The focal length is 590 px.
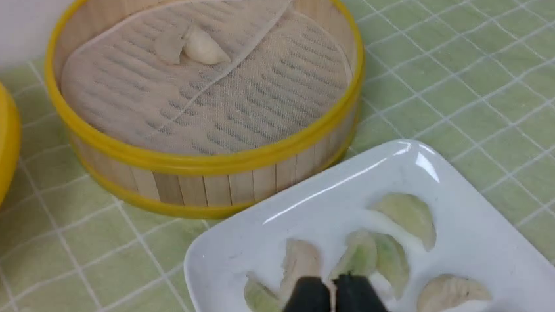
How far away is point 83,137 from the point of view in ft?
1.444

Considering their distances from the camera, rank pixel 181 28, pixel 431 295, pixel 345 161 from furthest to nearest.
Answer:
pixel 181 28
pixel 345 161
pixel 431 295

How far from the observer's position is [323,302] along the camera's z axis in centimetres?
10.1

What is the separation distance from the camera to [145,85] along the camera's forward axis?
516 millimetres

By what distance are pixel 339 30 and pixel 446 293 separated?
0.258 metres

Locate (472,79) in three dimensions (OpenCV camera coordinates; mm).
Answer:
(194, -76, 582)

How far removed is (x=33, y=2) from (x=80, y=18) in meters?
0.055

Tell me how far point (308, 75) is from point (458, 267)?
213 mm

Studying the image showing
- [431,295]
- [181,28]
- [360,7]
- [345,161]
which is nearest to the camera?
[431,295]

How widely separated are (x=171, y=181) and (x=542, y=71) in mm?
395

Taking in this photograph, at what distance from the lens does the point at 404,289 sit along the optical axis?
1.386ft

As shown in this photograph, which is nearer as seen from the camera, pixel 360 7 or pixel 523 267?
pixel 523 267

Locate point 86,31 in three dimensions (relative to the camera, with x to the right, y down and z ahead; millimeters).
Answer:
(-167, -109, 541)

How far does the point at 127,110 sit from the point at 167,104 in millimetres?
32

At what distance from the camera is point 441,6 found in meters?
0.662

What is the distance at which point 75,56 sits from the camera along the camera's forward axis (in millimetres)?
526

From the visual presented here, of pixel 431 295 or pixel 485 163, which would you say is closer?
pixel 431 295

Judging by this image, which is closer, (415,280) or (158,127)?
(415,280)

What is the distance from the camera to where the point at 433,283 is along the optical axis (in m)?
0.416

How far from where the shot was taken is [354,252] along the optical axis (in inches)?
16.70

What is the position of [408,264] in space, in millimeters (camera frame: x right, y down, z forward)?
(98, 81, 435)

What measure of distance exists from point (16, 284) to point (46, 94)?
0.617ft

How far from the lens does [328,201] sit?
0.467 m
